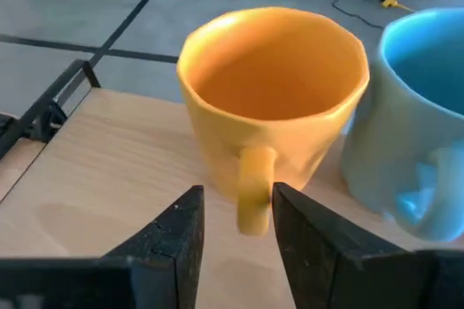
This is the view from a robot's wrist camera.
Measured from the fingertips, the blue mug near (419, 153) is 0.08 m away.
